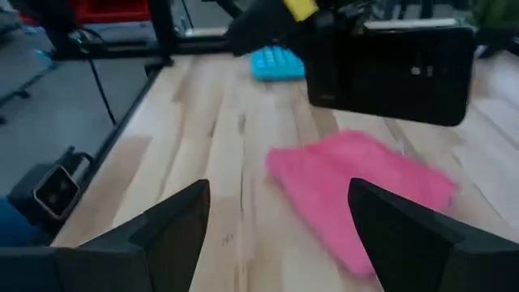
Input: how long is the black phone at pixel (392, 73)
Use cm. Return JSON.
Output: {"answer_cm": 13.3}
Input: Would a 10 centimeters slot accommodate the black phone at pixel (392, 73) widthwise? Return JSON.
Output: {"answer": true}
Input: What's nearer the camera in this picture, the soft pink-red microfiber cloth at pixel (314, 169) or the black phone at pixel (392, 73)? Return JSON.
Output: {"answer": "black phone"}
